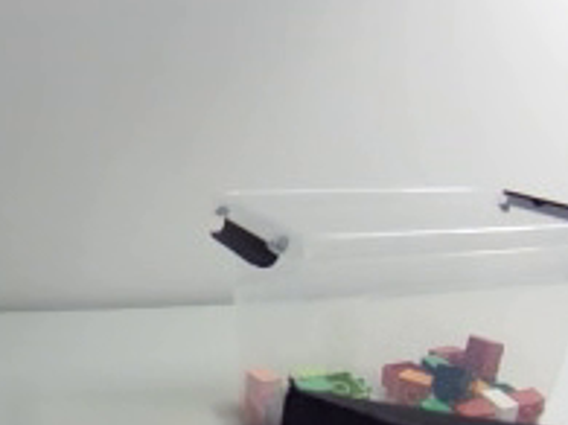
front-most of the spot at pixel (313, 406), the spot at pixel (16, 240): spot at pixel (313, 406)
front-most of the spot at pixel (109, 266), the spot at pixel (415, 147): spot at pixel (109, 266)
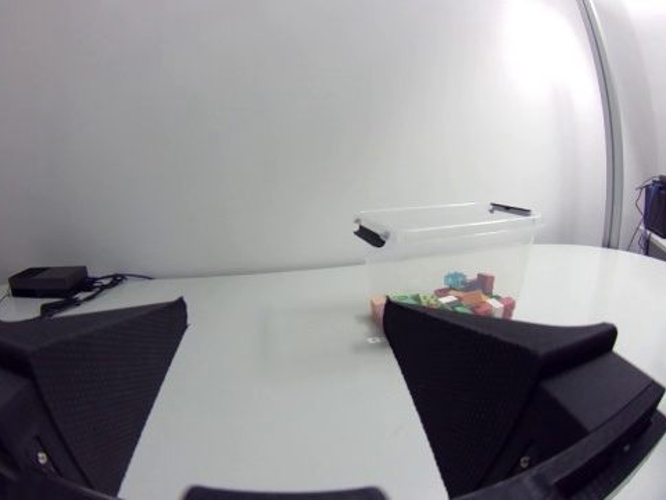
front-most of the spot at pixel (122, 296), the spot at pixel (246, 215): spot at pixel (122, 296)
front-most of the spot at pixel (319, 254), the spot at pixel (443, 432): spot at pixel (443, 432)
